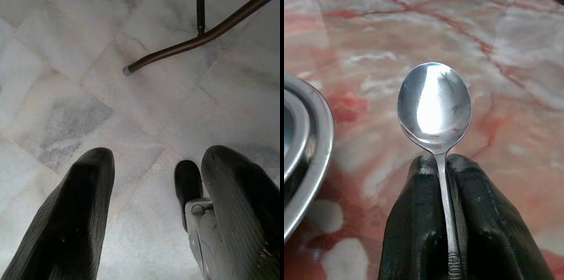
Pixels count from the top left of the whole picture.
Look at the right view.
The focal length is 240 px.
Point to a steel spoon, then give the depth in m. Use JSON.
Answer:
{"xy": [434, 111], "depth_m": 0.123}

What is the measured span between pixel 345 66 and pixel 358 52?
0.134 ft

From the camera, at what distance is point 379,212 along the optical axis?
14.0 centimetres

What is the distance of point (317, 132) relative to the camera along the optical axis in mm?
124

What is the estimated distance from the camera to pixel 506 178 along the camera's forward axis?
0.16m

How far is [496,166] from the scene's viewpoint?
166 mm

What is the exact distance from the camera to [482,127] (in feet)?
0.64

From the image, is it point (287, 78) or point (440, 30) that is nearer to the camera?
point (287, 78)

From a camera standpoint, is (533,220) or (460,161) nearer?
(460,161)

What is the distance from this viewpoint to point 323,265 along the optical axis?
0.12 metres

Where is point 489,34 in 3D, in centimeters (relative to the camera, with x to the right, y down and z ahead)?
(9.6, -15.5, 34.3)

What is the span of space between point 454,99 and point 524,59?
0.21 metres

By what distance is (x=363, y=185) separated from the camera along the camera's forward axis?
6.02 inches

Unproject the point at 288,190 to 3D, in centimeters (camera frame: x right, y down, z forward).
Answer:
(-6.1, 2.3, 10.4)

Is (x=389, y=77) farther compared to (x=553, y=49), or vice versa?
(x=553, y=49)

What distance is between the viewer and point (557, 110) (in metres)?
0.21

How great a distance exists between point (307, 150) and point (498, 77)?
210mm

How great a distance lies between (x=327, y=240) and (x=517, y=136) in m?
0.15
